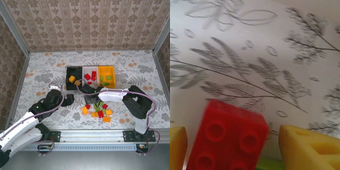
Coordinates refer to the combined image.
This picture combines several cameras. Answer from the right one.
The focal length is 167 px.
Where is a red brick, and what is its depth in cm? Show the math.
Position in the image: (228, 139)
Edges: (196, 134), (259, 154)
Size in the image = sqrt((259 - 196)^2 + (154 - 134)^2) = 66 px
Actual size: about 3.0 cm
Distance = focal length * actual size / size in the image = 167 * 3.0 / 66 = 7.6 cm
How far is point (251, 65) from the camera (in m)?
0.095
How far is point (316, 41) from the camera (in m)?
0.094
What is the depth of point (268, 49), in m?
0.094
